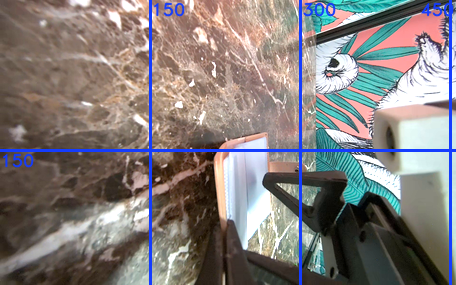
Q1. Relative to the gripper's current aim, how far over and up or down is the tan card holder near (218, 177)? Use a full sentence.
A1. Relative to where the gripper currently aims, the tan card holder near (218, 177) lies 0.002 metres left and 0.021 metres up.

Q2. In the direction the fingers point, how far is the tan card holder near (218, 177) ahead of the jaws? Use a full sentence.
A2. For the fingertips to be even with the tan card holder near (218, 177), the arm must advance 0.019 metres.

